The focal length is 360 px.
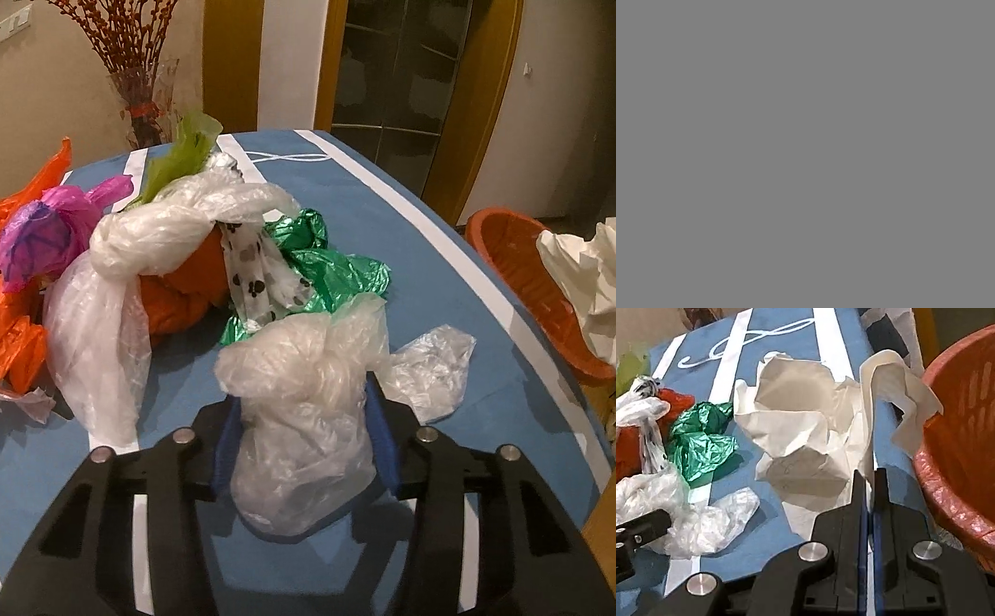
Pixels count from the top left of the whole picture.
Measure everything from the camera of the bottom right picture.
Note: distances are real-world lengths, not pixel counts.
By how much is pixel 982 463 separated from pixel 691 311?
608mm

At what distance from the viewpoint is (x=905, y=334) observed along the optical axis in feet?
3.523

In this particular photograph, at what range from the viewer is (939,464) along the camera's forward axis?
28.9 centimetres

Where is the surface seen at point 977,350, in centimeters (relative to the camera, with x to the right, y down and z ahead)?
(16.8, -10.7, 31.3)

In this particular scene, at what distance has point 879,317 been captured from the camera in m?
0.602

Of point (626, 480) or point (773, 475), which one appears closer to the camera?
point (773, 475)

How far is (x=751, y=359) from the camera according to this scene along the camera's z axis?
425 mm

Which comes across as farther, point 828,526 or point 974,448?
point 974,448

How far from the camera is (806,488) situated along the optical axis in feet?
0.494

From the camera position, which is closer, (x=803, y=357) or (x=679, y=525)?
(x=679, y=525)

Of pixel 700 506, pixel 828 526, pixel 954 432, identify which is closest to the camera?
pixel 828 526

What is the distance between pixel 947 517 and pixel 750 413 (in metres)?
0.136

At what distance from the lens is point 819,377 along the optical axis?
14.5cm

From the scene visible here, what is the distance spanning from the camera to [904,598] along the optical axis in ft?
0.241

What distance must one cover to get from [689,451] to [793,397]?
0.176 metres

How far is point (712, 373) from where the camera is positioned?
43.3 cm

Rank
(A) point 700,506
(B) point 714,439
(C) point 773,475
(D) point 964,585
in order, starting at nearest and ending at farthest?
(D) point 964,585 < (C) point 773,475 < (A) point 700,506 < (B) point 714,439

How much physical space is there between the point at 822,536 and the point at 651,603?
190 millimetres

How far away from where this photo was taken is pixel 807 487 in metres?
0.150

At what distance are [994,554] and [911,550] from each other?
0.133 metres

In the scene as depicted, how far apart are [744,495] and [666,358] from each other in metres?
0.385

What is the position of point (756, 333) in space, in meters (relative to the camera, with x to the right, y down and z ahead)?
(-0.074, -0.177, 0.481)

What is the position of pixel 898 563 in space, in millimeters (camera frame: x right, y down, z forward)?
(21, 25, 83)
